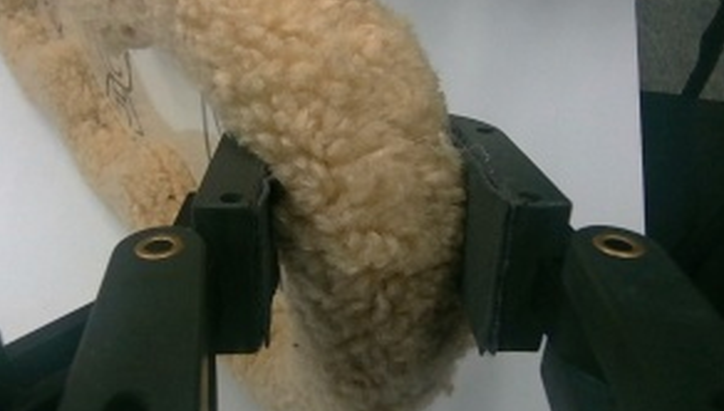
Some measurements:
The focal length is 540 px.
**depth of point (8, 243)
Report lengths in inches.**
8.6

**Which would the camera see as farther away: point (226, 323) or point (459, 28)?**
point (459, 28)

**Straight-line distance, point (459, 28) to point (226, 323)? Report lengths in inches.**
7.8

**how much further is point (417, 13) than point (350, 350) from the cam
Report lengths in inches.**
5.8

